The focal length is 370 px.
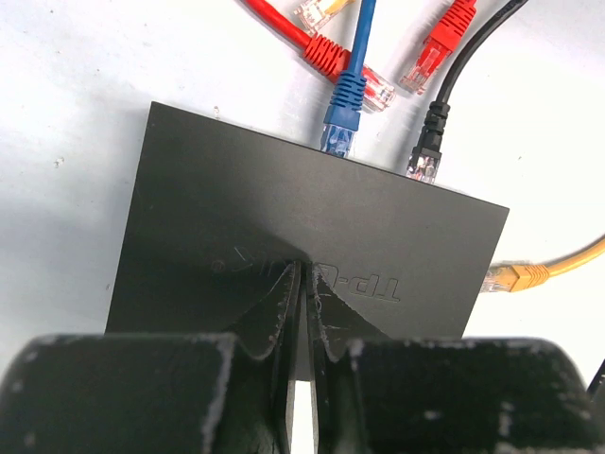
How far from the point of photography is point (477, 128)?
187 millimetres

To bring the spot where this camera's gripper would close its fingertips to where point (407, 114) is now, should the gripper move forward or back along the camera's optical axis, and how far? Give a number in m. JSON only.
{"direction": "forward", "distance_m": 0.027}

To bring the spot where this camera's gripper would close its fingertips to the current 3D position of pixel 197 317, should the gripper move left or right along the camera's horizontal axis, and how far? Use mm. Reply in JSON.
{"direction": "left", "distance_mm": 41}

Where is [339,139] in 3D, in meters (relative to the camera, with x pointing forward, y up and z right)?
(0.153, 0.037, 0.014)

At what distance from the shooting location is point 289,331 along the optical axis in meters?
0.10

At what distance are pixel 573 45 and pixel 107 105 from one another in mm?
228

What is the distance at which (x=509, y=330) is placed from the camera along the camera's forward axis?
0.22 metres

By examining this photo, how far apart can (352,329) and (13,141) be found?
145mm

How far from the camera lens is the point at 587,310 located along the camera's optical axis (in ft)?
0.77

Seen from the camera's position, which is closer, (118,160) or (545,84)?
(118,160)

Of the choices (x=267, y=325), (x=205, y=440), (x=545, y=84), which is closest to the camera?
(x=205, y=440)

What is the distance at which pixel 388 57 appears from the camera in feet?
0.55

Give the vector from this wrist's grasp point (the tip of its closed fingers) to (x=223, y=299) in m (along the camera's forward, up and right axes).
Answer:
(-0.004, -0.010, -0.030)

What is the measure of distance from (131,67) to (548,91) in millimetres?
203

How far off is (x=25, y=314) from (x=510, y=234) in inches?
9.51

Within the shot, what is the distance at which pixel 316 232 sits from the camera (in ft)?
0.48

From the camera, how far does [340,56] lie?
0.15 metres

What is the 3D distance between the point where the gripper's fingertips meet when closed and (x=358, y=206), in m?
0.04

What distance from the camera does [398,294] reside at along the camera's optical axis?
16.5cm

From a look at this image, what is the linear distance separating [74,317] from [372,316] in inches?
5.12

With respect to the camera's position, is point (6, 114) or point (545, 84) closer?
point (6, 114)

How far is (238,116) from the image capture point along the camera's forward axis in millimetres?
157

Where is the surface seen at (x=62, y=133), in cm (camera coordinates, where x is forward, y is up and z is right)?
(14.3, 3.7, -9.5)

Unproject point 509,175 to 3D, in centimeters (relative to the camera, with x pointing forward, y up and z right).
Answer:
(19.8, 2.9, 11.0)

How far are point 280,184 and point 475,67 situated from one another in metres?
0.12

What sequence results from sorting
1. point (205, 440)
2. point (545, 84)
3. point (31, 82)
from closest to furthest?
point (205, 440), point (31, 82), point (545, 84)

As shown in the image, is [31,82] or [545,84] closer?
[31,82]
